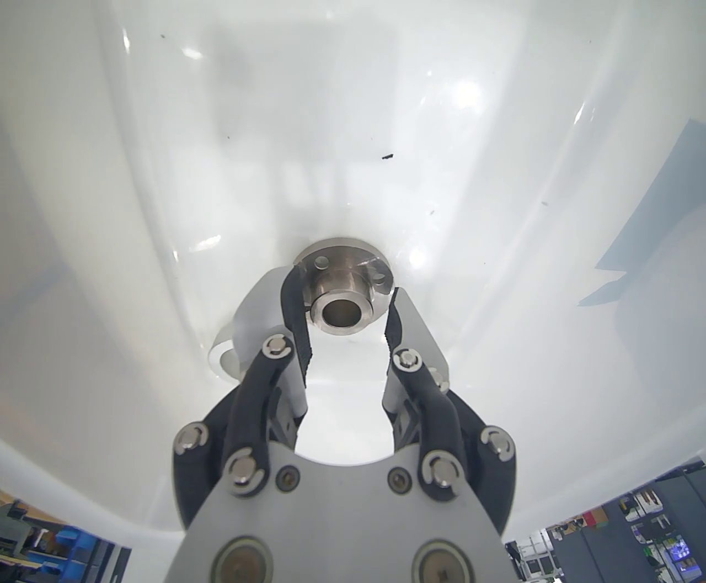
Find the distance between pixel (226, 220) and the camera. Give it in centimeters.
11.7 centimeters.

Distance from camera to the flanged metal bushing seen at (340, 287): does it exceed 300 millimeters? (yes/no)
No.

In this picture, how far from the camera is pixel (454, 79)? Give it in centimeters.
8.9 centimeters.

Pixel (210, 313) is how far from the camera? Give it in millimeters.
151 millimeters.

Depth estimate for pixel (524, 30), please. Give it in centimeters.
8.0 centimeters.

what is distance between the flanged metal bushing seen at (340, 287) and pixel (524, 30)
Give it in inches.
4.5 inches.

